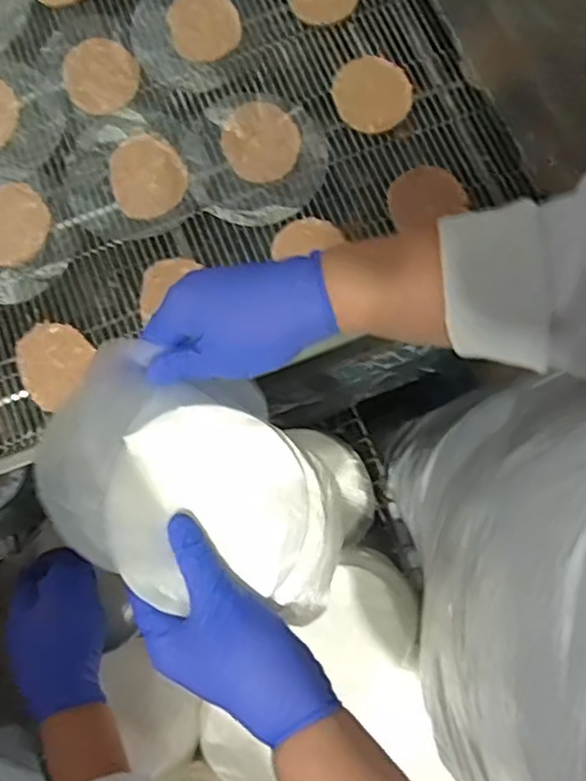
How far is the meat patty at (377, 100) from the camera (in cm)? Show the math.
Edge pixels: (331, 94), (413, 94)
Real size ≈ 7.3 cm
Apparent size = 413 - 331 = 82 px
Focal length ≈ 660 px
Distance = focal length × real size / apparent size = 660 × 7.3 / 82 = 58.8 cm
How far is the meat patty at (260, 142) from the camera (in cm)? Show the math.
Edge pixels: (260, 99), (260, 185)
Real size ≈ 7.4 cm
Apparent size = 185 - 99 = 86 px
Distance = focal length × real size / apparent size = 660 × 7.4 / 86 = 56.8 cm
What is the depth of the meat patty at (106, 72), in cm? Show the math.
Edge pixels: (61, 76), (141, 76)
Real size ≈ 7.2 cm
Apparent size = 141 - 61 = 80 px
Distance = focal length × real size / apparent size = 660 × 7.2 / 80 = 59.4 cm
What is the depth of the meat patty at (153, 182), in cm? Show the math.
Edge pixels: (146, 133), (146, 221)
Real size ≈ 7.7 cm
Apparent size = 221 - 133 = 88 px
Distance = focal length × real size / apparent size = 660 × 7.7 / 88 = 57.8 cm
